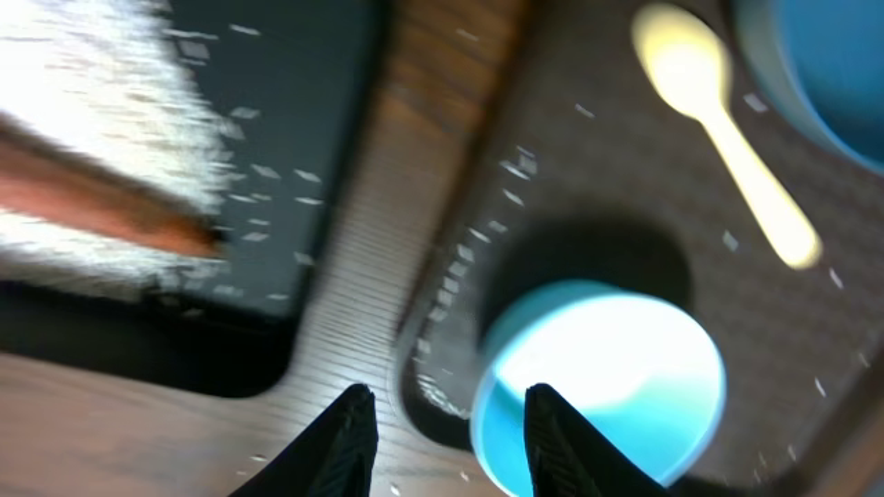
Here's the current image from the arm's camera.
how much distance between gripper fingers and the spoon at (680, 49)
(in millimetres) 197 mm
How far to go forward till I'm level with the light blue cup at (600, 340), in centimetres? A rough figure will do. 13 cm
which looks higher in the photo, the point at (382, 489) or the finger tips the finger tips
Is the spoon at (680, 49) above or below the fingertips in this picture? above
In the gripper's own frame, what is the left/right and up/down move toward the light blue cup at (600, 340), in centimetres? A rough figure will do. right by 9 cm; down by 8 cm
